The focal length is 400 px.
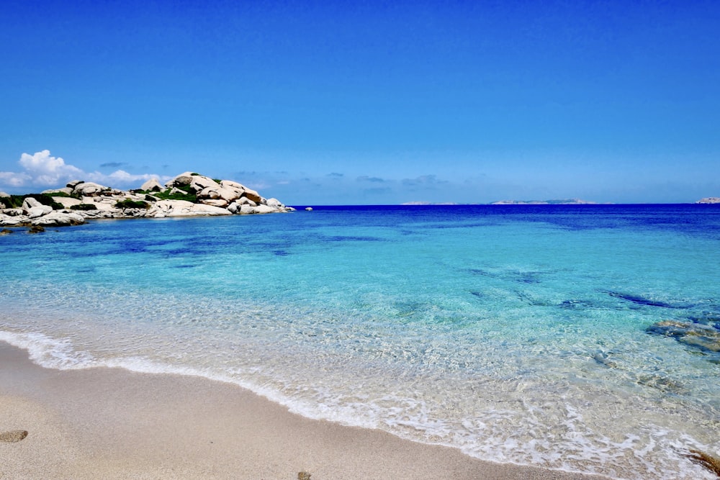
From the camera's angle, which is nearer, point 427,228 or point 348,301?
point 348,301

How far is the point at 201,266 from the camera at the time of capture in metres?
17.5

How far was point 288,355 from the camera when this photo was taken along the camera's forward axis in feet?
23.4

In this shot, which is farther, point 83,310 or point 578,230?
point 578,230

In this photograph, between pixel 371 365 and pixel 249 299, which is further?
pixel 249 299

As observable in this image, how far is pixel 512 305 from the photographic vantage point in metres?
10.5

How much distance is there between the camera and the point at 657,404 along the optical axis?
5.30 m

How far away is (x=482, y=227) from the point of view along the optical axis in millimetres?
47531

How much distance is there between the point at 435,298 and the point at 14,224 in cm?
4842

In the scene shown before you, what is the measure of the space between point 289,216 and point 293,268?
5654 centimetres

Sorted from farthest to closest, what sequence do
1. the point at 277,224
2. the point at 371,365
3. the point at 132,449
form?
the point at 277,224 > the point at 371,365 > the point at 132,449

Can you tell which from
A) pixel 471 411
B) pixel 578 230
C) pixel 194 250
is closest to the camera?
pixel 471 411

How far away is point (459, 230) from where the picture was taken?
41.4 meters

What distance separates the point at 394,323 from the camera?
9.02 meters

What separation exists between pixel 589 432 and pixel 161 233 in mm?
36209

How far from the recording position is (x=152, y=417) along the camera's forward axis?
502 centimetres

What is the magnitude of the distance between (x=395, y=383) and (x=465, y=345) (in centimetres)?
212

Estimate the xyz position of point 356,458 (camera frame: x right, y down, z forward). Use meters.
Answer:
(-0.04, 2.30, 4.25)

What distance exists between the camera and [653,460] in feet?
13.8

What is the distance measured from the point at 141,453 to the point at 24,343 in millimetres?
5454

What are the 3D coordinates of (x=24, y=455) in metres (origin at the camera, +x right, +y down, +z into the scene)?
(-3.49, 2.24, 4.19)

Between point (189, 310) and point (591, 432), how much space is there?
29.2 feet

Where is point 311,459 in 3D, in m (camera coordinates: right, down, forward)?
(-0.51, 2.29, 4.20)
